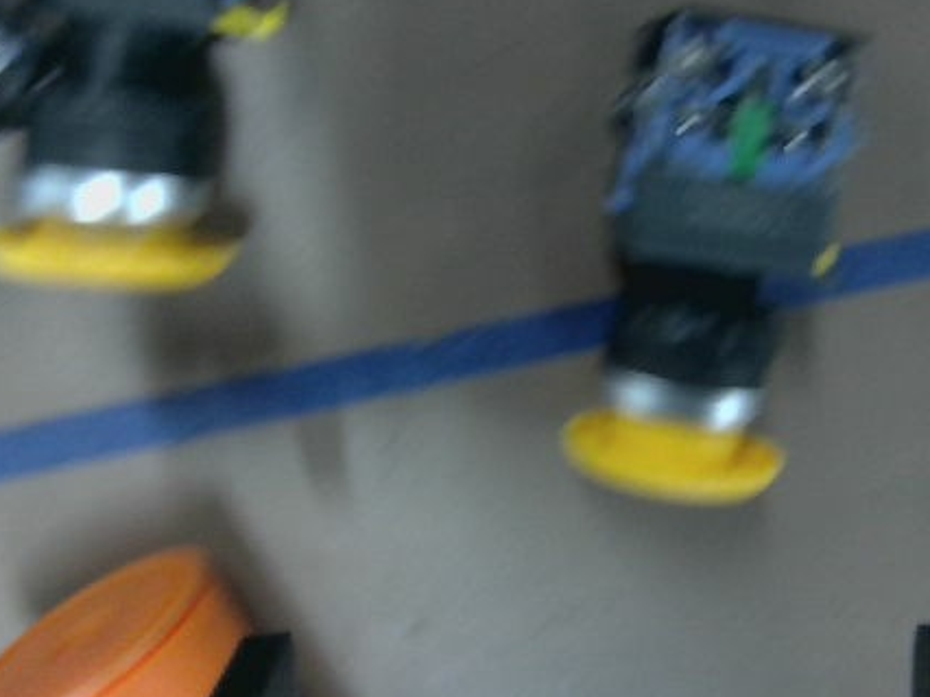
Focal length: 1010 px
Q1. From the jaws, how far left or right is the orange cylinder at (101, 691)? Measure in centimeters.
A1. Should be 8.0 cm left.

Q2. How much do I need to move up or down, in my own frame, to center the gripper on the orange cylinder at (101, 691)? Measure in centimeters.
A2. Moving 0.8 cm down aligns it.

